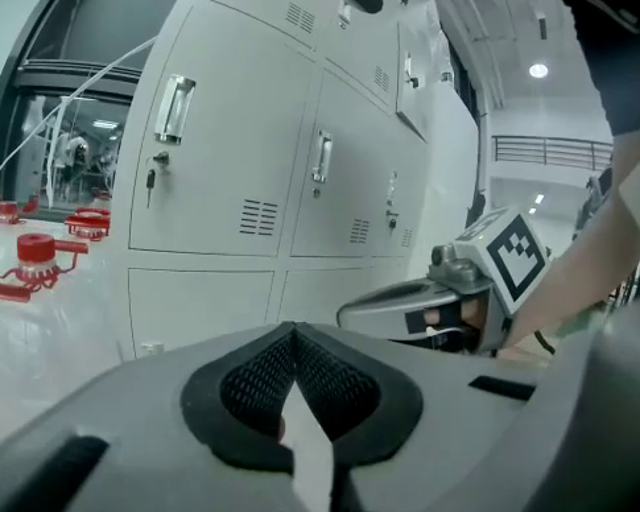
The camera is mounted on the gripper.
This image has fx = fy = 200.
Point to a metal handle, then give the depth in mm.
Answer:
(174, 108), 192 millimeters
